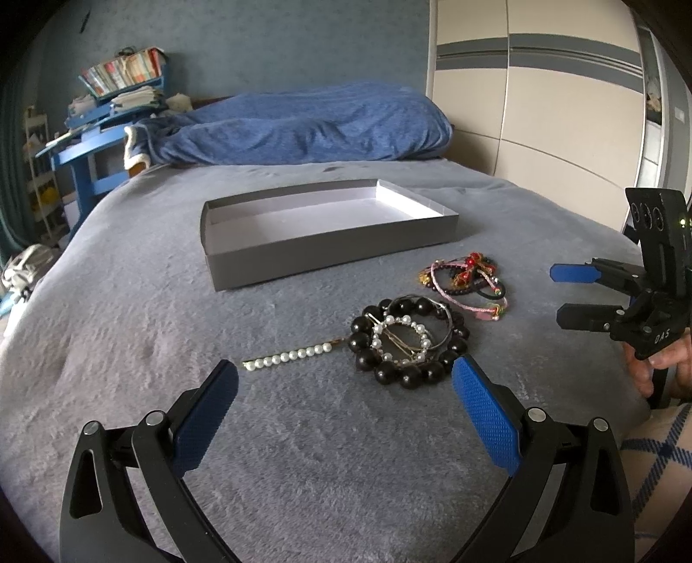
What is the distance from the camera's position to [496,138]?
1.273 meters

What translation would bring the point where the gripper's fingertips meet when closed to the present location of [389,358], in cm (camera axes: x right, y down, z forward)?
(2.7, 0.9, 2.8)

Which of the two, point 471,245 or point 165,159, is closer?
point 471,245

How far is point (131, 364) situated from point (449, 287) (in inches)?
10.83

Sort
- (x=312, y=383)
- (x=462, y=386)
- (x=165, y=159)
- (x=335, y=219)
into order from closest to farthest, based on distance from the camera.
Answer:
(x=462, y=386)
(x=312, y=383)
(x=335, y=219)
(x=165, y=159)

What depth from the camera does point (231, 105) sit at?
972mm

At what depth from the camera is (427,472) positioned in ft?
0.333

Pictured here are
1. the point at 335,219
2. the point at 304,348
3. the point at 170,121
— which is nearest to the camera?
the point at 304,348

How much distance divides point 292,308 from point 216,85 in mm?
1829

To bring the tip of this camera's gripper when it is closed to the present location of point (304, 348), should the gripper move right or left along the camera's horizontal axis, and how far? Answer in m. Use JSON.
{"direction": "left", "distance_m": 0.027}

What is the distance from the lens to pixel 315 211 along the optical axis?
1.273 ft

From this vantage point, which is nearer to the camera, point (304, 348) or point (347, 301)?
point (304, 348)

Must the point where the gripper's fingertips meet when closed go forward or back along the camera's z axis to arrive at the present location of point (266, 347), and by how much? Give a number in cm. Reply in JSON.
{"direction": "forward", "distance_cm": 3.9}

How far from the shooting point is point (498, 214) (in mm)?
456

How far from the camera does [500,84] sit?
106.0 centimetres

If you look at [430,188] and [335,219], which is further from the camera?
[430,188]

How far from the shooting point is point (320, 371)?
6.15 inches

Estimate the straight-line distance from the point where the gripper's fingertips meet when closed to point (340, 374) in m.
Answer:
0.030

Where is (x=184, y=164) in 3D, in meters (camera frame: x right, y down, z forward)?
(-0.606, -0.457, 0.795)

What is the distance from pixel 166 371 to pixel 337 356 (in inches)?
4.63

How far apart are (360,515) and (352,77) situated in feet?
6.977

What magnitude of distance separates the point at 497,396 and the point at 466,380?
0.021 m

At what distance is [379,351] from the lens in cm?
16.3

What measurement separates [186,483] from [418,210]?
0.398 meters

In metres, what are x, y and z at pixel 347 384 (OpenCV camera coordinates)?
(0.001, 0.057, 0.149)

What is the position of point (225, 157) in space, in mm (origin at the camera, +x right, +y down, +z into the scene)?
(-453, -483, 843)

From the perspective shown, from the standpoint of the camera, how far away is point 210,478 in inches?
3.59
